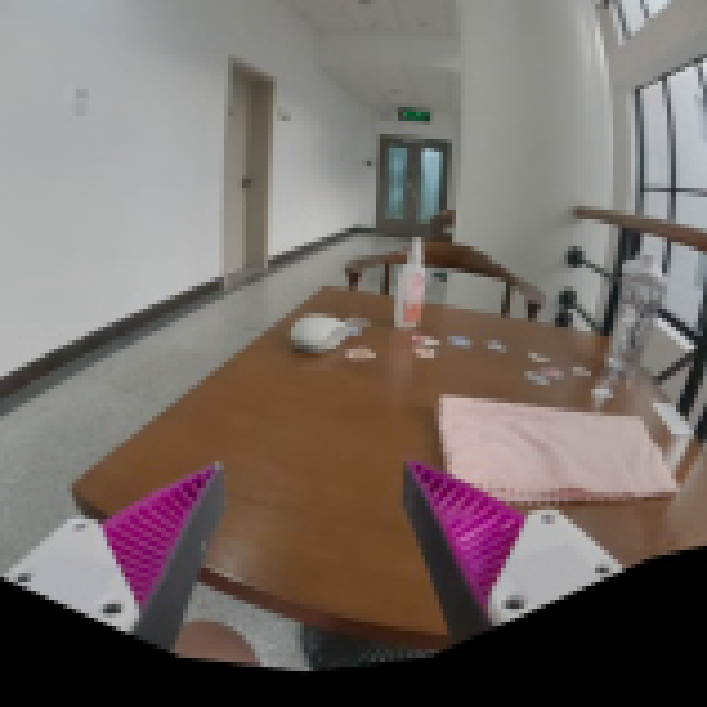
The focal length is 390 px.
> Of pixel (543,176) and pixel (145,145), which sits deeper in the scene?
pixel (145,145)
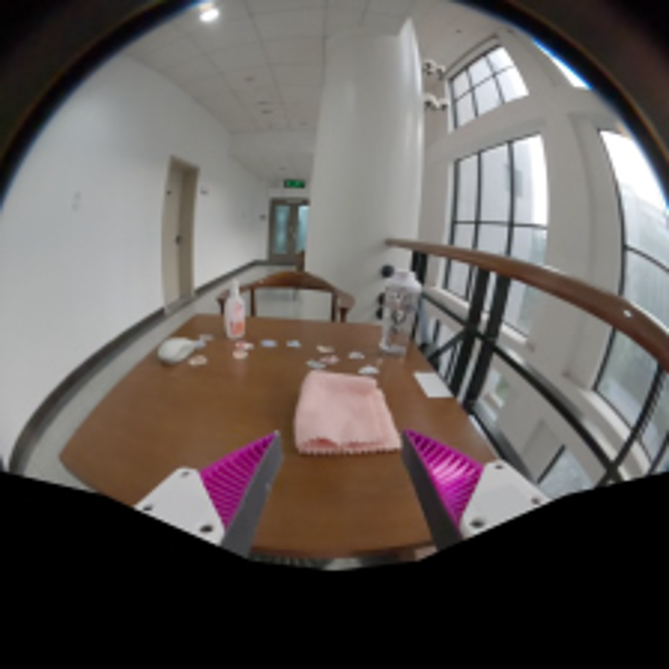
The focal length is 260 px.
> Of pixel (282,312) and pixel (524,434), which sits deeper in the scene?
pixel (282,312)
